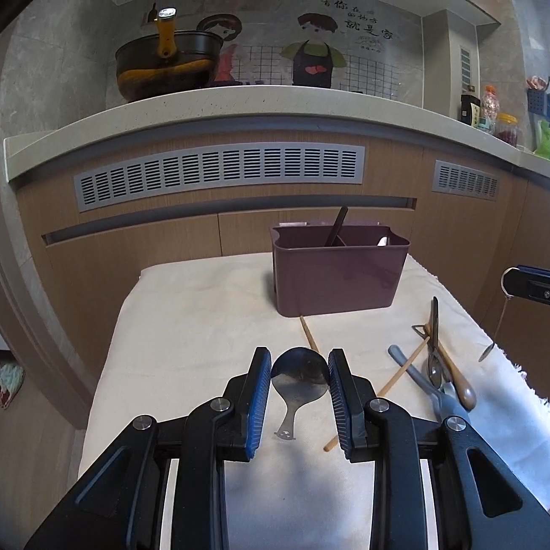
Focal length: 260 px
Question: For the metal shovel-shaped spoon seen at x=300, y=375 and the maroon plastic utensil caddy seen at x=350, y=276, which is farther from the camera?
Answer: the maroon plastic utensil caddy

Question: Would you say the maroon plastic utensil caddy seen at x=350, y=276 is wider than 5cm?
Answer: yes

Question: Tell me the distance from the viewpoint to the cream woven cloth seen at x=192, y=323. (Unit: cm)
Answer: 33.7cm

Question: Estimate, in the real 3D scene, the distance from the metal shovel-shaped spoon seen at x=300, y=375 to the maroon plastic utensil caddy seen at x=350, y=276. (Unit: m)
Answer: 0.237m

